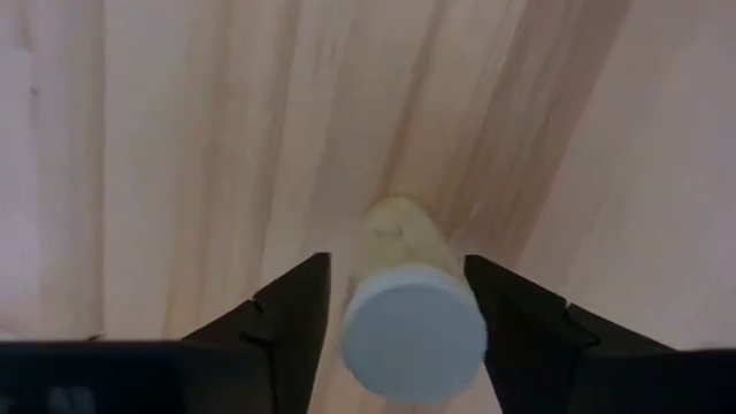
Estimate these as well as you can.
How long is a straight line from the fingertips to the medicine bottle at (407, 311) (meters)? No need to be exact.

0.05 m, roughly.

